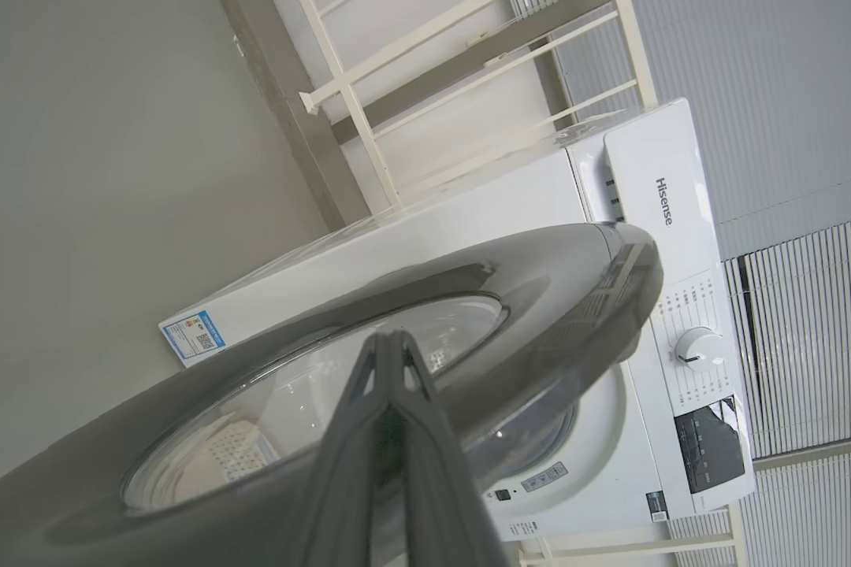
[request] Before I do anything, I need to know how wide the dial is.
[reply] 57 mm
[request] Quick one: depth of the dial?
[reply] 424 mm
